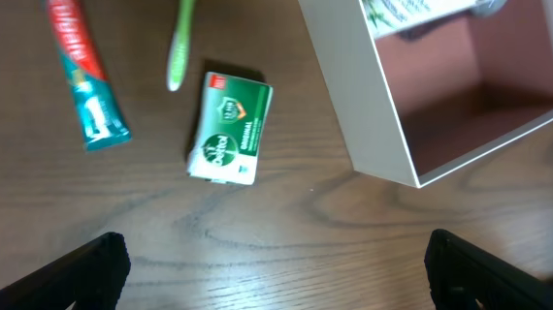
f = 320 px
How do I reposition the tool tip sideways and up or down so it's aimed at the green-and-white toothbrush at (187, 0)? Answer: 2.7 in to the left, then 2.3 in up.
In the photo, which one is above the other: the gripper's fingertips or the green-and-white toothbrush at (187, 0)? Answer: The green-and-white toothbrush at (187, 0).
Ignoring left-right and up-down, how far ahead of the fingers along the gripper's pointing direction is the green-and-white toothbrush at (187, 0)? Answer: 8.5 in.
